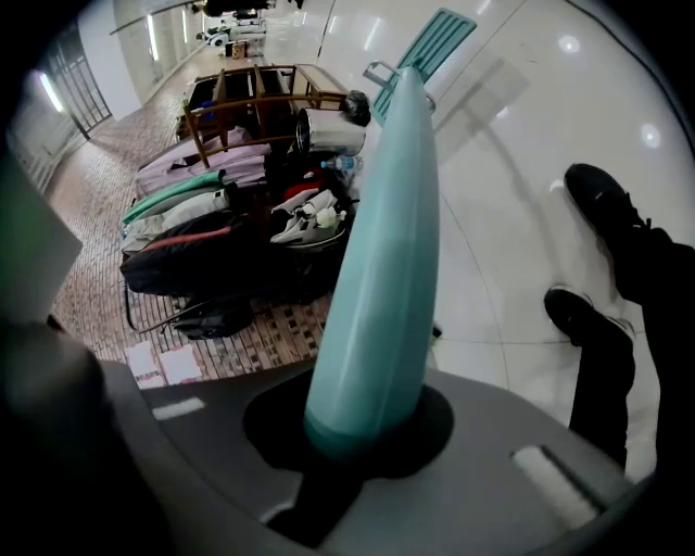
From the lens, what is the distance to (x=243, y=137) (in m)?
0.731

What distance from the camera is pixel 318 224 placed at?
0.745m

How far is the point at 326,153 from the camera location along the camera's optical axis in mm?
679

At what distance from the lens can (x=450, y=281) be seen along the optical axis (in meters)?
0.522

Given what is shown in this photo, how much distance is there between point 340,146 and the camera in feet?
2.144

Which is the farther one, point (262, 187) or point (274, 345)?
point (262, 187)

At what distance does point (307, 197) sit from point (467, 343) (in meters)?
0.930

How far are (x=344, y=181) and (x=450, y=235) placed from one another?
2.414ft

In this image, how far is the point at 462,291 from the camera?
1.598ft

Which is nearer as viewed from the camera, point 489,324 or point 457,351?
point 489,324

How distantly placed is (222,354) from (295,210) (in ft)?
3.041

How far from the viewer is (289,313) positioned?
0.951 m

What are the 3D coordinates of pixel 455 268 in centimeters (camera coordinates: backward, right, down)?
(-49.2, 35.8, -1.7)

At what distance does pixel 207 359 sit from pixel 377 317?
1.200m

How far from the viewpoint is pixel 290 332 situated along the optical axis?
922mm

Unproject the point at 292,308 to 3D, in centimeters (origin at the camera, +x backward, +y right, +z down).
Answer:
(-96.3, -34.2, 21.6)

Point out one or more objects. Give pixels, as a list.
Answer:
- handle (380, 251)

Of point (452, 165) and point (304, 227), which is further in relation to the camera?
point (304, 227)
